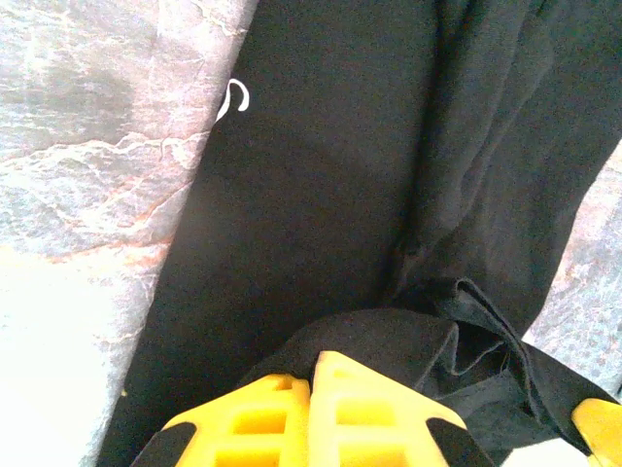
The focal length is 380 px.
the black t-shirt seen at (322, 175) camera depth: 0.16 m
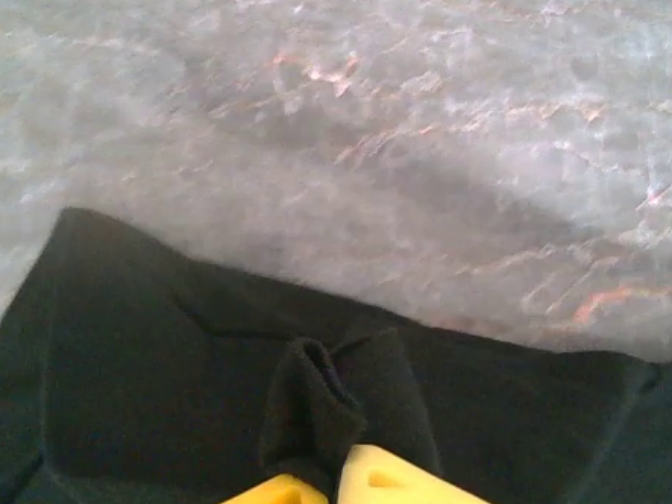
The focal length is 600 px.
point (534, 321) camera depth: 0.29 m
